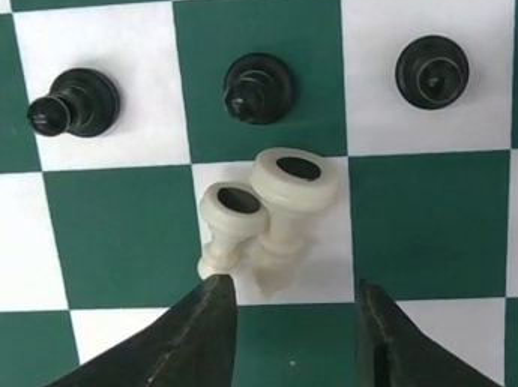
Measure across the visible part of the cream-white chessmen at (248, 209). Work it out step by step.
Physical span ≈ 2.6 cm
Edges: (209, 188), (307, 241)
Span in the image = √((307 − 209)² + (241 − 188)²) = 111 px
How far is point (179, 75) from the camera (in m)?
0.146
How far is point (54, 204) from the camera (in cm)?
15.8
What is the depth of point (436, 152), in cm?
14.8
